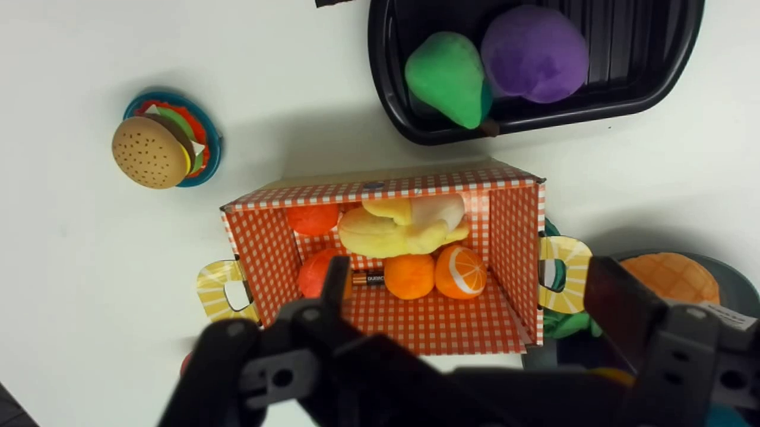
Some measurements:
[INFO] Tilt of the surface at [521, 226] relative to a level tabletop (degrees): 75
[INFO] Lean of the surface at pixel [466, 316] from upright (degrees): 14
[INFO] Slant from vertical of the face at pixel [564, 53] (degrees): 60
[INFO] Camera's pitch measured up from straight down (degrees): 29
